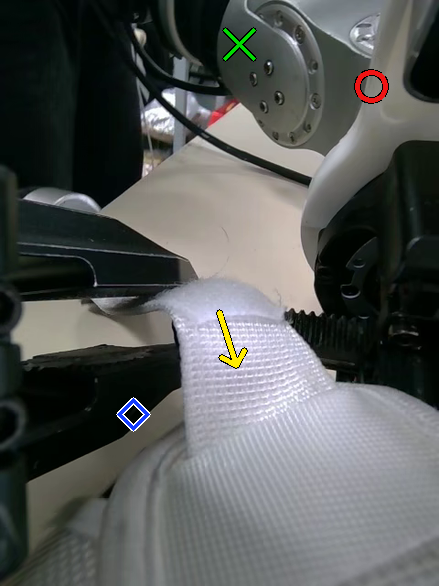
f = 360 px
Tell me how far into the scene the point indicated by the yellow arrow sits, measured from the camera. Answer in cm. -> 5.5 cm
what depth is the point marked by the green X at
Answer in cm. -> 14.4 cm
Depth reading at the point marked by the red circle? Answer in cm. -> 6.9 cm
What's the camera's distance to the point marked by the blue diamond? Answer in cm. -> 6.9 cm
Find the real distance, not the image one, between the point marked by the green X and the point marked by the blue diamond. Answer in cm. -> 14.8 cm
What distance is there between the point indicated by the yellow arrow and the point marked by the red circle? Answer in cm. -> 6.0 cm
